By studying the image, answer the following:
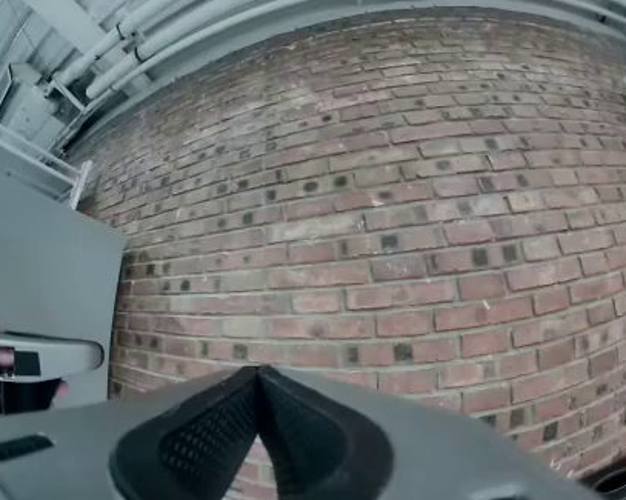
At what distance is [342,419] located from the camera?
0.07m

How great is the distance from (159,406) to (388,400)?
8.1 cm

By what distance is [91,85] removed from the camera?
0.82m

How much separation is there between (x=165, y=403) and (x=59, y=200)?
1.60m

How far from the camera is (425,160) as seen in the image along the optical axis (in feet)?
1.91

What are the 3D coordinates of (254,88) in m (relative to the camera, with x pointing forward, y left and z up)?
(0.814, 0.209, 0.660)

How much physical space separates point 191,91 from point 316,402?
1354mm

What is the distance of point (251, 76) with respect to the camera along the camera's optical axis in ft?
2.80

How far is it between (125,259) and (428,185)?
1.00m

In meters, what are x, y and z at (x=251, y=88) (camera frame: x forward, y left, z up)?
(0.820, 0.223, 0.667)

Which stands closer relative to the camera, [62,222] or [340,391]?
[340,391]

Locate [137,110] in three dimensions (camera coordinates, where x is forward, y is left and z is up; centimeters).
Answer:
(104.6, 103.7, 89.4)

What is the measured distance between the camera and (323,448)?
64 mm

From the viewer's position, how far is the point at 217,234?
0.63 metres

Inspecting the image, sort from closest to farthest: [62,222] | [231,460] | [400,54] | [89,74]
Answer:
[231,460] → [62,222] → [400,54] → [89,74]

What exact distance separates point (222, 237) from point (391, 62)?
2.814ft

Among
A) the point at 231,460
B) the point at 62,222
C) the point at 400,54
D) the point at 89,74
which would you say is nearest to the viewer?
the point at 231,460

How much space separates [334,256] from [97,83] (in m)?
1.65

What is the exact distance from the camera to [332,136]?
2.161ft

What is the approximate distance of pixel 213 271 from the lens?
59.6 centimetres

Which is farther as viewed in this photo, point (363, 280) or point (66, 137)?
point (66, 137)

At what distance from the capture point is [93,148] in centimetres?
107.2

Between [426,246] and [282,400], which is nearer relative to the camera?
[282,400]
